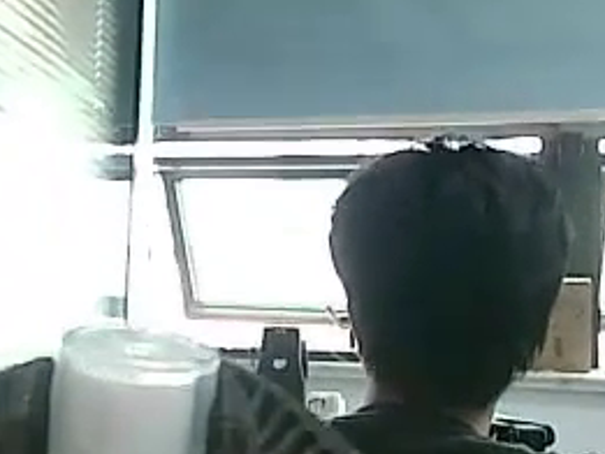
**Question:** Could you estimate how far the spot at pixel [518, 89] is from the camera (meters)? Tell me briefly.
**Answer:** The camera is 1.93 metres from the spot at pixel [518, 89].

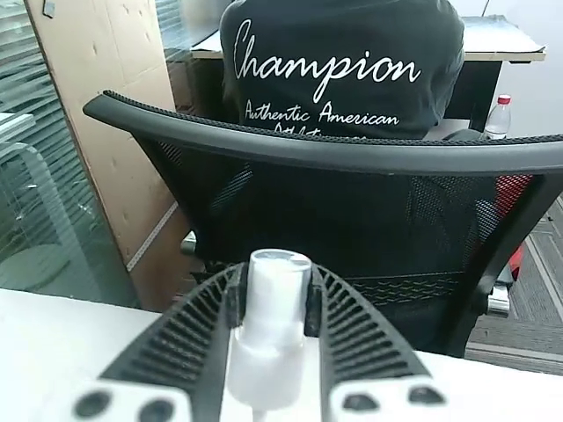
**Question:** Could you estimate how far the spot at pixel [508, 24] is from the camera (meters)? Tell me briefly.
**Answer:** The camera is 1.44 metres from the spot at pixel [508, 24].

